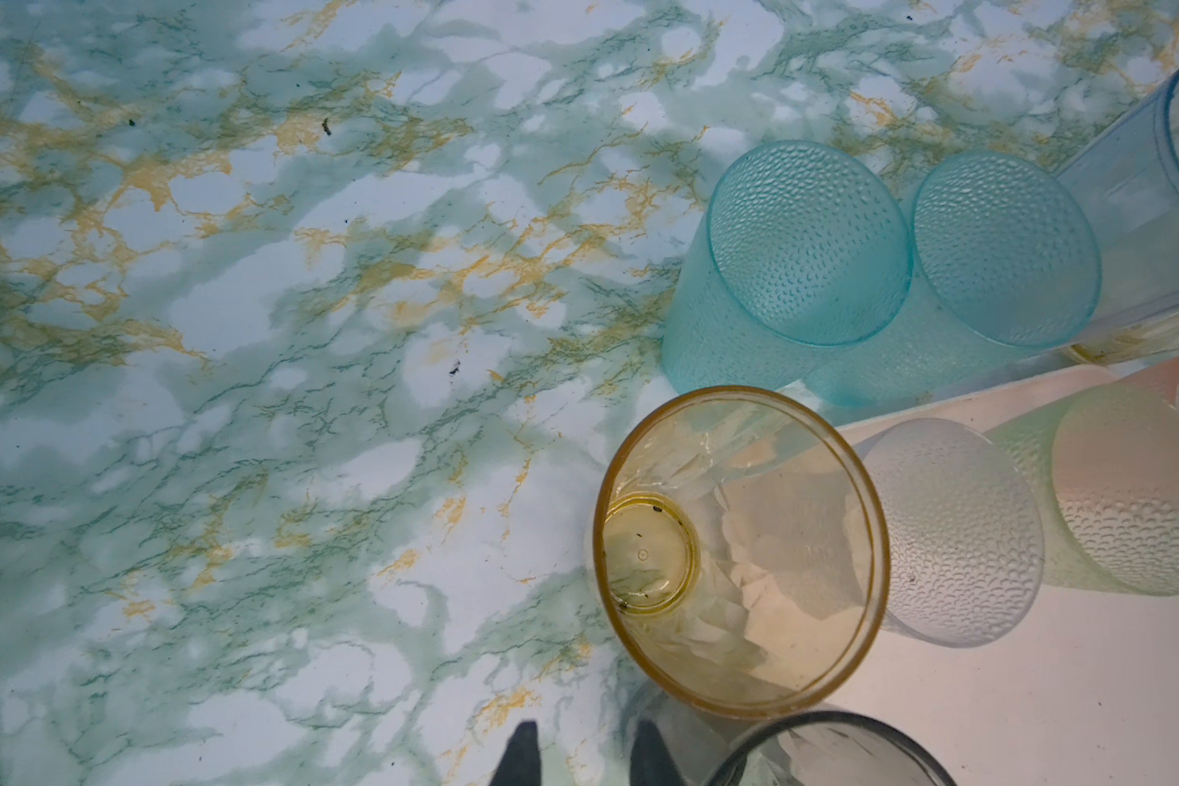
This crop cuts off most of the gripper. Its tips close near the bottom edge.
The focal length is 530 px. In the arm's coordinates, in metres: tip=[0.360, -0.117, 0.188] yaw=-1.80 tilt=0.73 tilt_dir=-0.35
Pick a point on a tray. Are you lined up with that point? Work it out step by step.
Tray: pixel (1109, 737)
Spot straight below the gripper: (537, 649)
Offset right in the picture ≈ 0.302 m
Offset up in the picture ≈ -0.048 m
Picture right, in the arm's axes = (cos(yaw), sin(yaw)) = (cos(-1.80), sin(-1.80)) = (-0.227, -0.974)
Picture up, in the arm's axes = (-sin(yaw), cos(yaw)) = (0.974, -0.227)
Move = offset right * picture right + offset up * picture up = 0.302 * (-0.227, -0.974) + (-0.048) * (0.974, -0.227) = (-0.115, -0.283) m
New position = tip + move = (0.360, -0.117) + (-0.115, -0.283) = (0.245, -0.400) m
Length of the move = sqrt((-0.115)^2 + (-0.283)^2) = 0.305 m
Lined up (within 0.02 m)? 0.305 >= 0.02, so no
